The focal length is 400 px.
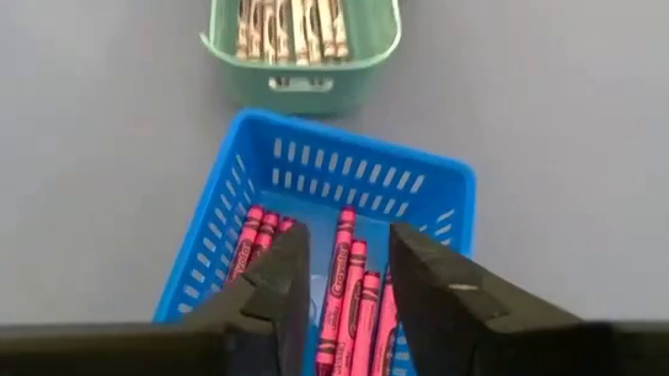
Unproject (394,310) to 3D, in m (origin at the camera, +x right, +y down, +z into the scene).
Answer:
(0.029, 0.060, 0.200)

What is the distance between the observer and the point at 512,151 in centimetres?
26.0

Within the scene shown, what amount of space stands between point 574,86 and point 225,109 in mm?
243

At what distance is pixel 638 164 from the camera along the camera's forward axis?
269mm

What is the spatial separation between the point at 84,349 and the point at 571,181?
0.281 metres

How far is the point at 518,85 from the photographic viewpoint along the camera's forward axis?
0.284 meters

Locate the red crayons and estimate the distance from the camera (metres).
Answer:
(347,296), 0.200 metres

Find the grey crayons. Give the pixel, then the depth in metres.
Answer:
[290, 14], 0.271 metres

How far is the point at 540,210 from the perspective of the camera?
0.246 metres

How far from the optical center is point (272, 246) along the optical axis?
8.8 cm

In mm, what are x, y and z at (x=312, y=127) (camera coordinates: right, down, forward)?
(-10, -28, 179)

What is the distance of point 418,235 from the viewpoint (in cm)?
9.6

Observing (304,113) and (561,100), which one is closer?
(304,113)

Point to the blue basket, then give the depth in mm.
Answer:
(341, 170), 197 mm

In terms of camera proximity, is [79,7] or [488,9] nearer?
[79,7]

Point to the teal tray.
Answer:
[300,81]

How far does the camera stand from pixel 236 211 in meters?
0.193

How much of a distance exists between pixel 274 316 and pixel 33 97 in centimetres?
25.7

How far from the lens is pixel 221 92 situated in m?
0.250

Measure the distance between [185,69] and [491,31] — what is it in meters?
0.224

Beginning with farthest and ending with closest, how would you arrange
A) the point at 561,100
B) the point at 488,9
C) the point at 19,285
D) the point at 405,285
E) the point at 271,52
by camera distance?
1. the point at 488,9
2. the point at 561,100
3. the point at 271,52
4. the point at 19,285
5. the point at 405,285
